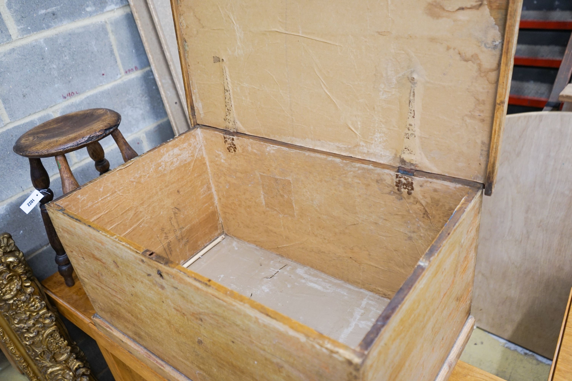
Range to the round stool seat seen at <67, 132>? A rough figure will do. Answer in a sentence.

The picture puts the round stool seat seen at <67, 132> at a depth of 5 ft.

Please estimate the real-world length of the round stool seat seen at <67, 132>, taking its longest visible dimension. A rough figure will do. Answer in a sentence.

Physically, the round stool seat seen at <67, 132> is about 1 ft in length.

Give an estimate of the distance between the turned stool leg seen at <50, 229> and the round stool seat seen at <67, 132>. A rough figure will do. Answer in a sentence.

The turned stool leg seen at <50, 229> and the round stool seat seen at <67, 132> are 1 ft apart.

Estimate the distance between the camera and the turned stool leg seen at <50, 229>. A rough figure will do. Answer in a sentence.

From the viewpoint of this photo, the turned stool leg seen at <50, 229> is 5 ft away.

